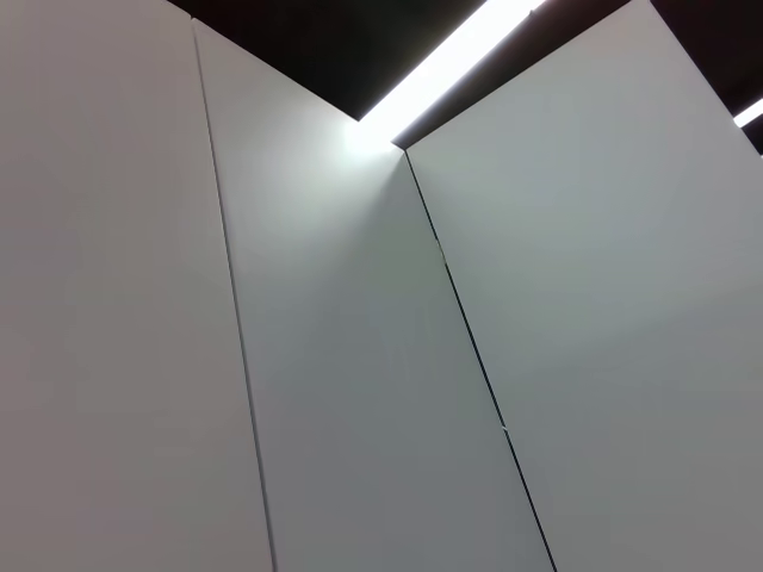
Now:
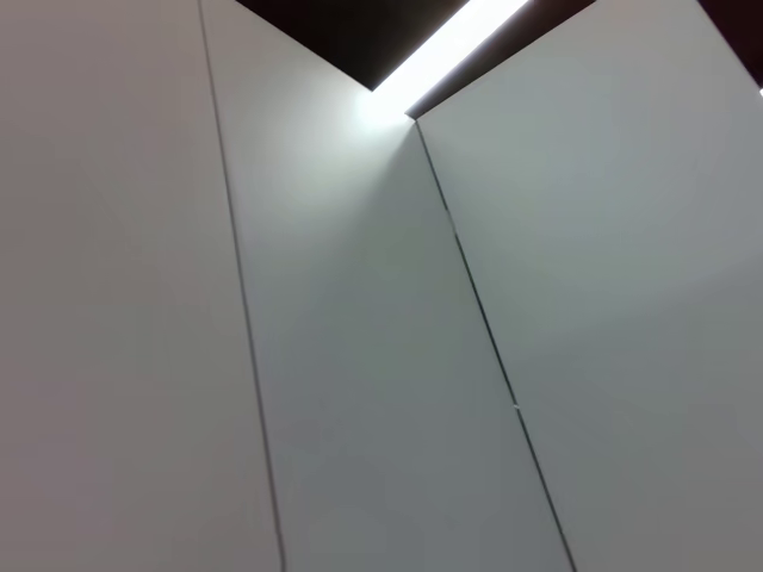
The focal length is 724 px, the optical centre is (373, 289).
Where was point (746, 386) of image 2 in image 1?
[727, 407]
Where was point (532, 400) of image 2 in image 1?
[520, 423]
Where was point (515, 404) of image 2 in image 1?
[503, 426]
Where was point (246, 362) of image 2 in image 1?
[242, 387]
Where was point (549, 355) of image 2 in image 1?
[535, 378]
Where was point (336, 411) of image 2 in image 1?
[330, 434]
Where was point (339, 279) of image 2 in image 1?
[331, 305]
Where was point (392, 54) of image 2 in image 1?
[380, 83]
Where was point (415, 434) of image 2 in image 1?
[406, 456]
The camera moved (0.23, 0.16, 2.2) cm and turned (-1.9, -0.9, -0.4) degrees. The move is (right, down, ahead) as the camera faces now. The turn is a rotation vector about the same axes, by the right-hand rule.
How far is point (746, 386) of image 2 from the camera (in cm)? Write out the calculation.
Same point in image 1: (727, 407)
Lens distortion: small
Corrected for the turn = (727, 407) rotated by (1.9, 0.9, 0.4) degrees = (739, 386)
Shift in x = 739 − 746 = -7 px, too small to triangulate
Depth ≈ 76.7 cm
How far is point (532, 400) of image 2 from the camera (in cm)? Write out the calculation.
Same point in image 1: (520, 423)
Lens distortion: small
Corrected for the turn = (520, 423) rotated by (1.9, 0.9, 0.4) degrees = (530, 400)
Shift in x = 530 − 532 = -2 px, too small to triangulate
Depth ≈ 91.2 cm
